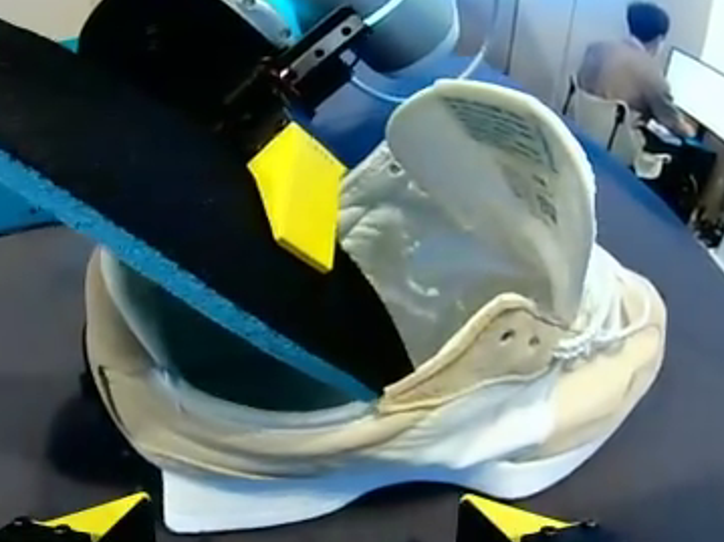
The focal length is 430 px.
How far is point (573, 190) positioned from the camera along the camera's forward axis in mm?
94

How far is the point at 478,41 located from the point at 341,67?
212.6cm

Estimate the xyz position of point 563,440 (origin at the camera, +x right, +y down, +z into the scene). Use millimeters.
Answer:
(88, 67, 157)

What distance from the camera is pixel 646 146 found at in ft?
5.453

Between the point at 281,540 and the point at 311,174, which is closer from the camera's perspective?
the point at 311,174

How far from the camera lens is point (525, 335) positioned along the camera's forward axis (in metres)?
0.120

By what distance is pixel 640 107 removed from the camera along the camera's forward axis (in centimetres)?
156.5

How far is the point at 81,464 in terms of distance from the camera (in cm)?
16.0

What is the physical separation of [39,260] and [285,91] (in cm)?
26.3

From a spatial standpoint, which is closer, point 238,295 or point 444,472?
point 238,295

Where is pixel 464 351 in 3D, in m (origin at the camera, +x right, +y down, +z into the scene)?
(0.029, 0.022, 0.115)

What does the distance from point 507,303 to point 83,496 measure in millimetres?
197

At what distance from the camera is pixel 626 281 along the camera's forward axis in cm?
18.9

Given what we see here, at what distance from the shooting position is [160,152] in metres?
0.086

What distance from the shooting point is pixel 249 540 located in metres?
0.146

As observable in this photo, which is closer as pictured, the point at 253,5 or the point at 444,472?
the point at 444,472

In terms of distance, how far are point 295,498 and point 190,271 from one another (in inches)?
4.62

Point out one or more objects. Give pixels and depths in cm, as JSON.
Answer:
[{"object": "shoe", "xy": [474, 353], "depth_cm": 11.7}]
